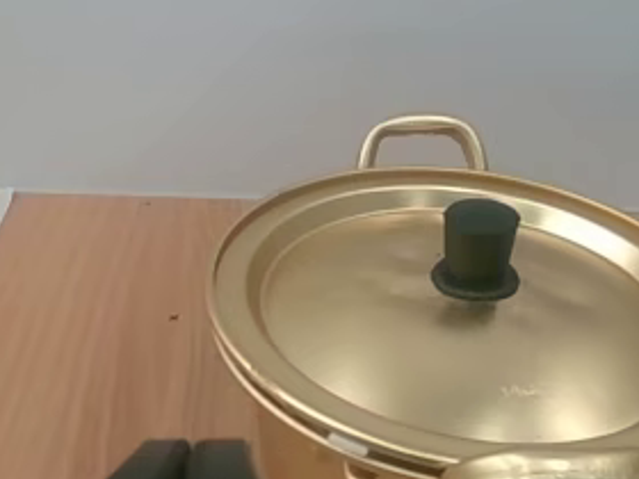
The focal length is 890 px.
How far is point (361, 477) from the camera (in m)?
0.24
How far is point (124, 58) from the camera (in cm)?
45.6
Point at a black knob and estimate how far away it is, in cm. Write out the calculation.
Position in the image: (478, 249)
Edges: (474, 199), (474, 299)
Size in pixels = 299 − 199 = 100 px
Actual size ≈ 3.1 cm
Distance from the camera = focal length × actual size ÷ size in pixels = 890 × 3.1 ÷ 100 = 27.6 cm
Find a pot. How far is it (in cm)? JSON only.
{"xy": [473, 393], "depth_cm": 24.6}
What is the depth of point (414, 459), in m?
0.22
